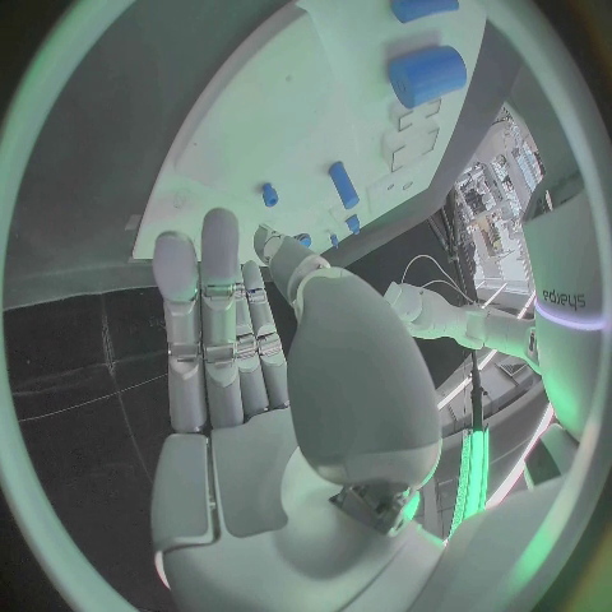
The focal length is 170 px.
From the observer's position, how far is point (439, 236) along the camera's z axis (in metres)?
0.613

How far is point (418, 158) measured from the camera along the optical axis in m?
0.184

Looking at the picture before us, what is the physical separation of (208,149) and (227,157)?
1.7cm

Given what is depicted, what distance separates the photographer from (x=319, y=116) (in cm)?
10.3

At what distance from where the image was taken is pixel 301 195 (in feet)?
0.620

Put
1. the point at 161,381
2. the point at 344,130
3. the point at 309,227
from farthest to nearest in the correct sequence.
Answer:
the point at 161,381 > the point at 309,227 > the point at 344,130

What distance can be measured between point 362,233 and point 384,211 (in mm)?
100

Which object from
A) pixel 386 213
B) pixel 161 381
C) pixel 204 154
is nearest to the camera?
pixel 204 154

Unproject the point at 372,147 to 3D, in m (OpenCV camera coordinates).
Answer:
(0.082, -0.141, 0.150)

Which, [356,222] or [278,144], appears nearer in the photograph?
[278,144]

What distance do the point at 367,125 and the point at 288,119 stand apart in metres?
0.082

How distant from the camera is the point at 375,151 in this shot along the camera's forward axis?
0.514ft

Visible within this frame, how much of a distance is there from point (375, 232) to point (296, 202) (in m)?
0.377

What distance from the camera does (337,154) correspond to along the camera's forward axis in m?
0.148

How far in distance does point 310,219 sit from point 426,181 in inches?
10.80

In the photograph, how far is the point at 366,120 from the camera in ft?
0.380

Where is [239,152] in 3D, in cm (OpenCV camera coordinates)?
(-4.5, -9.2, 10.4)

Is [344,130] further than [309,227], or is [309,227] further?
[309,227]

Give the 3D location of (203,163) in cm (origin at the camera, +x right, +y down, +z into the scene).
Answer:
(-6.9, -8.2, 9.7)

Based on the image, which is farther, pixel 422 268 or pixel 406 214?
pixel 422 268

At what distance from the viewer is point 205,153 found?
0.091 meters

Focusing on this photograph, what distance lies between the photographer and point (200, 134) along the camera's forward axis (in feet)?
0.253

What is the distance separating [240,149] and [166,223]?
9.1 centimetres
